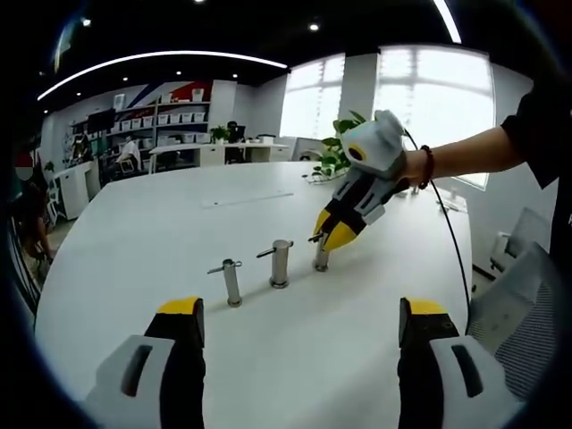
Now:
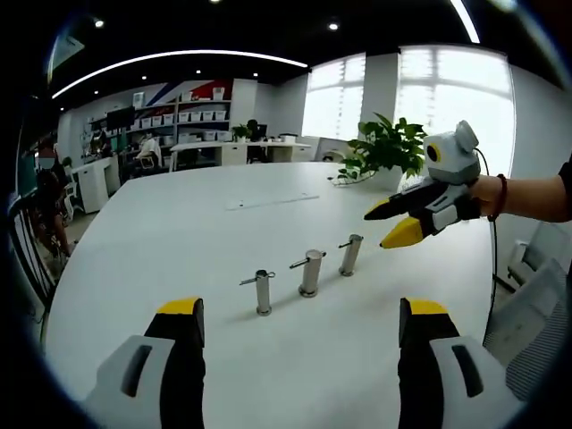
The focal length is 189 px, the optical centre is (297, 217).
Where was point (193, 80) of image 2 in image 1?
[173, 82]
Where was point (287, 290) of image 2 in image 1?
[257, 281]
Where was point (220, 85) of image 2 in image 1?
[199, 86]
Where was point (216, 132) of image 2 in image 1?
[195, 134]
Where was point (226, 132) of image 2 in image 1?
[205, 134]
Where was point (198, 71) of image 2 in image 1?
[179, 73]
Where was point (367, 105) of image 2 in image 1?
[345, 104]
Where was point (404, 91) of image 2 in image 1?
[382, 90]
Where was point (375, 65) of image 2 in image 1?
[354, 65]
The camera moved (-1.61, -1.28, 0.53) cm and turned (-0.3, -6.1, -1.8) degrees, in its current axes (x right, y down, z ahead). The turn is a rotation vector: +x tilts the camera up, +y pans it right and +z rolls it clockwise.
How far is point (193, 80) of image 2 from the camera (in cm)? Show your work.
Match in image 1: (173, 82)
Lens distortion: too large to triangulate
Estimated depth ≈ 365.5 cm
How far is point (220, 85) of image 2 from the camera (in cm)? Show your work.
Match in image 1: (199, 86)
Lens distortion: too large to triangulate
Estimated depth ≈ 404.6 cm
